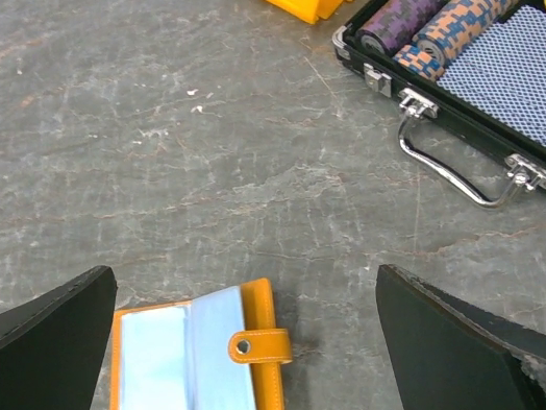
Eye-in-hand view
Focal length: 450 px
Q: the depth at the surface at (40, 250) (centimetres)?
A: approximately 44.3 centimetres
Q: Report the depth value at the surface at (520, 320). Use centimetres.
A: approximately 30.8 centimetres
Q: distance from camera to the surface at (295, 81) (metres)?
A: approximately 0.439 metres
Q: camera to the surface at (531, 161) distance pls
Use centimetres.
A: approximately 31.2 centimetres
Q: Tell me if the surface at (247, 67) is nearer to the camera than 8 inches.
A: no
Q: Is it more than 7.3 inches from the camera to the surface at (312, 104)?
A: yes
